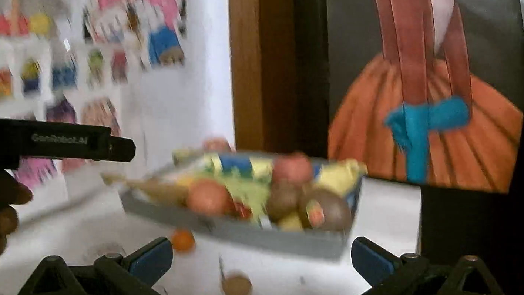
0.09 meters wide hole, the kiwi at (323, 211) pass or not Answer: yep
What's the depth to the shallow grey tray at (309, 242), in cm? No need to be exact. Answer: about 29 centimeters
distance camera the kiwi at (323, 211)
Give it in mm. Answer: about 280 millimeters
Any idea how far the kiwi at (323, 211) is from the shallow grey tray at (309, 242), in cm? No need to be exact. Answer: about 4 centimeters
